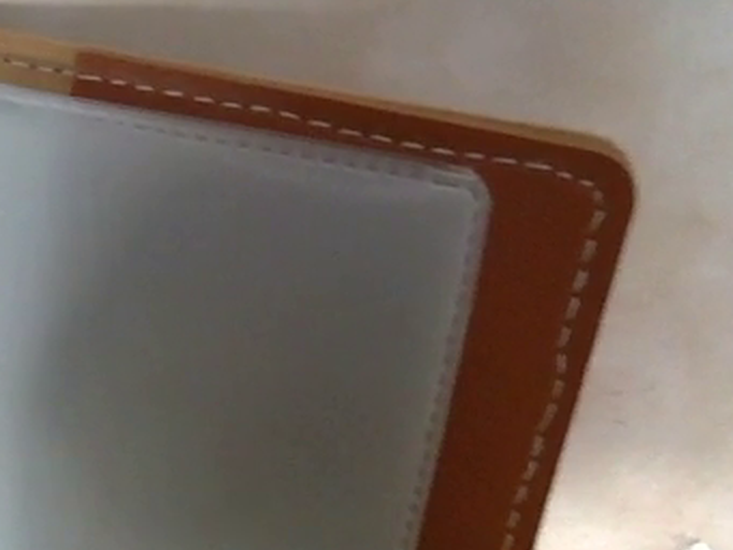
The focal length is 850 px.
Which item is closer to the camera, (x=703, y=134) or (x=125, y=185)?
(x=125, y=185)

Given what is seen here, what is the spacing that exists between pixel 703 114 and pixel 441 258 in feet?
0.142

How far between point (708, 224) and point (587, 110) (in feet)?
0.080

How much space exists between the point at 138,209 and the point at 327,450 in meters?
0.036

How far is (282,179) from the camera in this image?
9.3cm

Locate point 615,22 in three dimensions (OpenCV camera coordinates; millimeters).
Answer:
(30, -31, 108)

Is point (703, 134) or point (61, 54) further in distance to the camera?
point (703, 134)

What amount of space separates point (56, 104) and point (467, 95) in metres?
0.049

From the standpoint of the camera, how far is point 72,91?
0.088m

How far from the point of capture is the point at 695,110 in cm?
11.4

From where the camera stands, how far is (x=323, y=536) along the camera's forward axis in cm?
10.3

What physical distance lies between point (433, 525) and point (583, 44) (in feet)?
0.203

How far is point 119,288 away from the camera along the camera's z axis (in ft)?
0.307

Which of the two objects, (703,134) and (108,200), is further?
(703,134)

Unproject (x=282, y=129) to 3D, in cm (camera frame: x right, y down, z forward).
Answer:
(-0.9, -1.6, 9.1)

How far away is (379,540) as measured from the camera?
0.104m

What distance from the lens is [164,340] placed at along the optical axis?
9.6cm

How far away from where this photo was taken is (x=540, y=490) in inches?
4.06

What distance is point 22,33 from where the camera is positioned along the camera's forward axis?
3.48 inches

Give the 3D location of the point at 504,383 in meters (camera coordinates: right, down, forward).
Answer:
(0.016, 0.013, 0.100)
